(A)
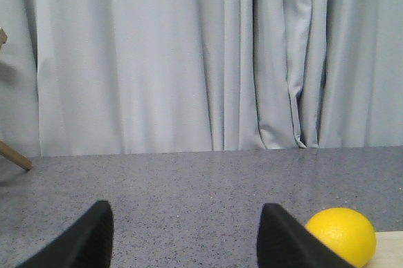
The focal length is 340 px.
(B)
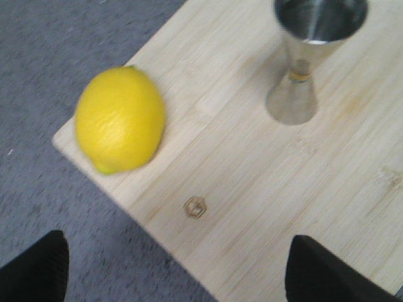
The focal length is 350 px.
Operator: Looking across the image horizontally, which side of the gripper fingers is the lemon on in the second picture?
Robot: Left.
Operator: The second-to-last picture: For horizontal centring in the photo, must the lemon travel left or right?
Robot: Left.
